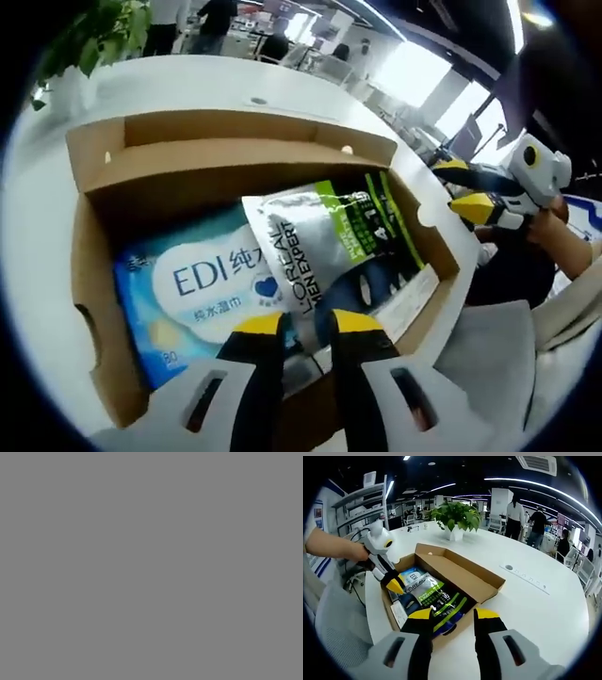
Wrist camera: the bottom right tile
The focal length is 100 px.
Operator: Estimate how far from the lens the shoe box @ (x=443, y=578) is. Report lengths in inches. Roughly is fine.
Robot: 10 in.
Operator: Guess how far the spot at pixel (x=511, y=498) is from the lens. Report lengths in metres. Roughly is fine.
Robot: 3.74 m.
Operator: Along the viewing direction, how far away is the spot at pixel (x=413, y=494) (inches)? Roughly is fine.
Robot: 189 in.
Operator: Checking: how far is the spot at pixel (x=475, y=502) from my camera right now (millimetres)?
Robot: 5189 mm.
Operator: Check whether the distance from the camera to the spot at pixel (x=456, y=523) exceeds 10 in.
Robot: Yes.
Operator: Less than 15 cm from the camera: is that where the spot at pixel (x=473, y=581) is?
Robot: No.
